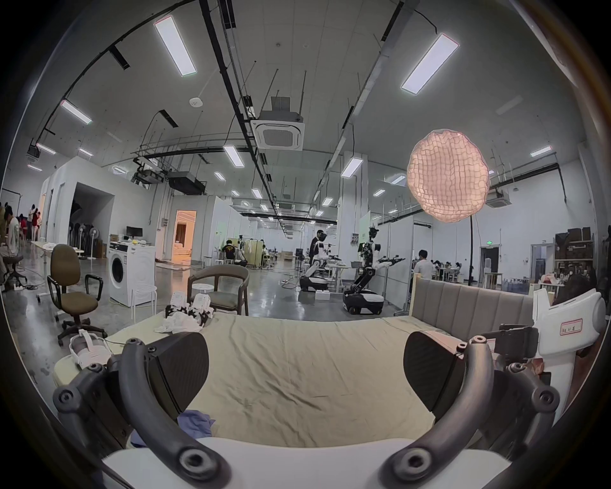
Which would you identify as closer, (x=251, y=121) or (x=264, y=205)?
(x=251, y=121)

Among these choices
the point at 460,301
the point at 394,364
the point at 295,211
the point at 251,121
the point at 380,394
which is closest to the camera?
the point at 380,394

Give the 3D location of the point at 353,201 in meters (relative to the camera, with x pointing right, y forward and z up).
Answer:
(1.809, 6.631, 1.681)

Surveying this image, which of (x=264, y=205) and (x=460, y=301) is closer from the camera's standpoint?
(x=460, y=301)

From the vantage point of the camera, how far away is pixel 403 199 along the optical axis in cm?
841.8

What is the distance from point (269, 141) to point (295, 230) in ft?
17.495

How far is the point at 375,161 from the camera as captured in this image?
6.822m

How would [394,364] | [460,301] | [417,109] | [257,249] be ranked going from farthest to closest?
[257,249]
[417,109]
[460,301]
[394,364]

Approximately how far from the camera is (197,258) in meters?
6.397

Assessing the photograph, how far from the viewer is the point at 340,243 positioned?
254.27 inches

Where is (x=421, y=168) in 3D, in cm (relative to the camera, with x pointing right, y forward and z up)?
(108.5, 137.7, 71.6)

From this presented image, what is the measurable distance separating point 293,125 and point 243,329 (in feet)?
10.924

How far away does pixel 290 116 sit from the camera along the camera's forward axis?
9.319ft

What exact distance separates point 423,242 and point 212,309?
425.97 inches

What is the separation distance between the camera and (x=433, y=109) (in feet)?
10.196

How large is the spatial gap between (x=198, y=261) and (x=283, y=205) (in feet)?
15.270

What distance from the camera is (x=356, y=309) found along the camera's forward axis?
282.8cm

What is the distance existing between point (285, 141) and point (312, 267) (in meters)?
3.045

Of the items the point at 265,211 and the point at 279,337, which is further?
the point at 265,211

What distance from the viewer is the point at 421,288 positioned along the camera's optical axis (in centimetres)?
128.0

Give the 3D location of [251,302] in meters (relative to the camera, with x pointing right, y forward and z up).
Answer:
(-1.027, 3.203, -1.092)

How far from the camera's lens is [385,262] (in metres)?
2.860

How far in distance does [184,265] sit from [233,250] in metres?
2.083
